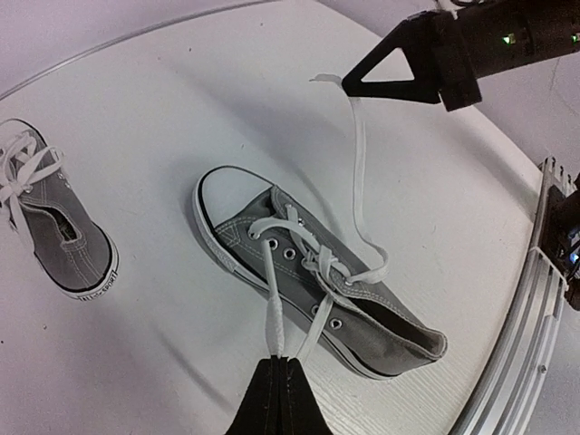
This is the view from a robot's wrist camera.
What is the depth value of the surface at (506,377)? [mm] Number only. Answer: 244
Camera distance of the surface at (349,159)? [mm] Number only. Answer: 370
farther from camera: the surface at (543,268) or the surface at (515,187)? Answer: surface at (515,187)
Which of the surface at (528,56) and the surface at (224,418) is at the front, depth-wise? Answer: surface at (528,56)
